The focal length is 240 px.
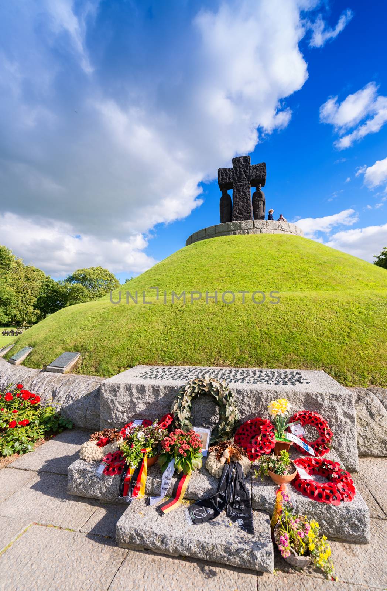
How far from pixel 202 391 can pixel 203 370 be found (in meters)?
1.88

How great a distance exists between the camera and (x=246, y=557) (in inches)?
110

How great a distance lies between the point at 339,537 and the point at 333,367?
13.5 ft

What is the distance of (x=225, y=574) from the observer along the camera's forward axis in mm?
2801

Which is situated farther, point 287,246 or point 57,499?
point 287,246

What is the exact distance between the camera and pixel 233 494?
11.4 feet

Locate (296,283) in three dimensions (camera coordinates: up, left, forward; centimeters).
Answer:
(63, -539, 1278)

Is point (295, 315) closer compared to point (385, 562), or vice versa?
point (385, 562)

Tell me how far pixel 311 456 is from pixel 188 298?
25.4ft

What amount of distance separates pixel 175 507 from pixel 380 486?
3492 millimetres

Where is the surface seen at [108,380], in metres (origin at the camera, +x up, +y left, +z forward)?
(-1.97, 1.98, 5.65)

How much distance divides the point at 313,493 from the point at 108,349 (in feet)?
22.4

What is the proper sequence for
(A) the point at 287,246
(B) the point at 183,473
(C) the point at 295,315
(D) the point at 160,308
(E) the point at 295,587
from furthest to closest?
(A) the point at 287,246 > (D) the point at 160,308 > (C) the point at 295,315 > (B) the point at 183,473 > (E) the point at 295,587

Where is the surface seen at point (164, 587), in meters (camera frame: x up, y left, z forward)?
(-3.16, 0.31, 2.64)

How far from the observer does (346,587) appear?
2633 mm

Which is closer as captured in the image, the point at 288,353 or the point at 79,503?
the point at 79,503

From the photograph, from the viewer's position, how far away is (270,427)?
14.2 feet

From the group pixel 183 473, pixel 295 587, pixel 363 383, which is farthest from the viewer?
pixel 363 383

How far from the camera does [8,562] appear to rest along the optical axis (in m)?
2.95

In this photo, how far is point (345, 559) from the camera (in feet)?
9.70

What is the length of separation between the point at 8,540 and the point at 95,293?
160ft

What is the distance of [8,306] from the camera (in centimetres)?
3359

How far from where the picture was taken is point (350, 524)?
315 centimetres
